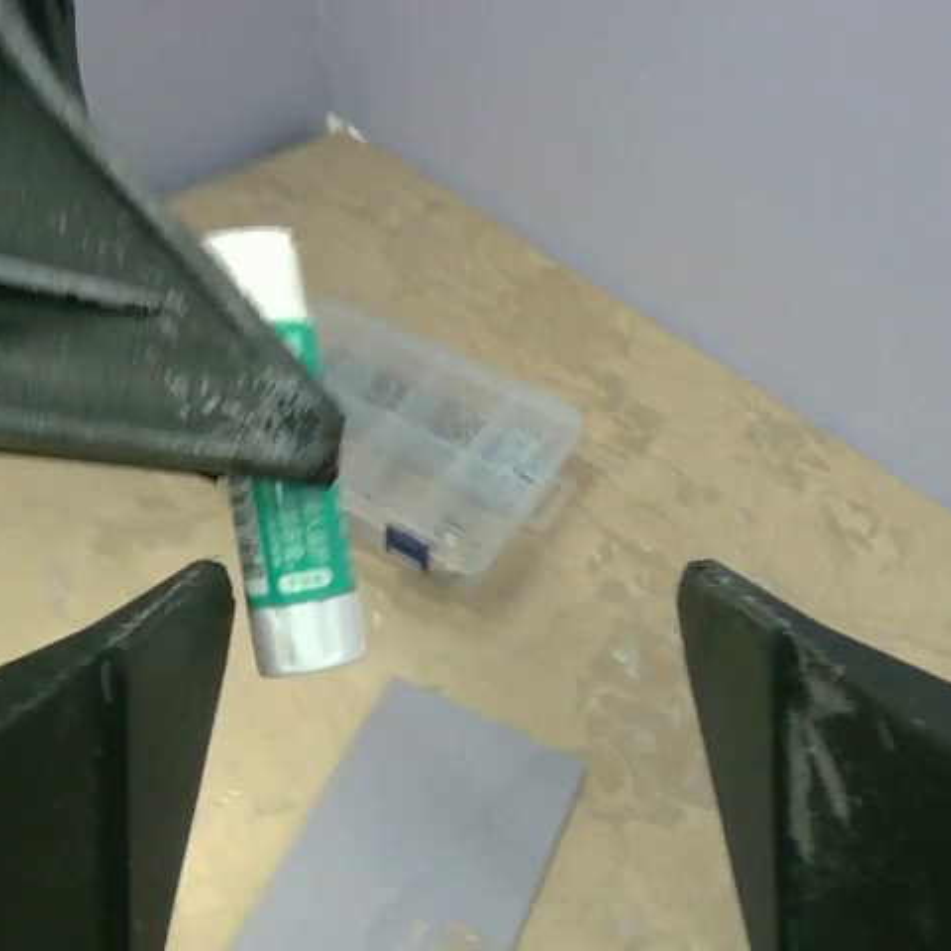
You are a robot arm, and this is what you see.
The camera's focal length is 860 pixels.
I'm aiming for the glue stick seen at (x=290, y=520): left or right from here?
Left, judging by the image.
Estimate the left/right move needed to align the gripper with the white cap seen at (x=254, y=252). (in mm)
Looks like 33 mm to the left.
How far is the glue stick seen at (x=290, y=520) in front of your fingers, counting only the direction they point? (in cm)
It's 1.0 cm.
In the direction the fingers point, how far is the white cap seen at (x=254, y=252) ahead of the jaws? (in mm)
44 mm.
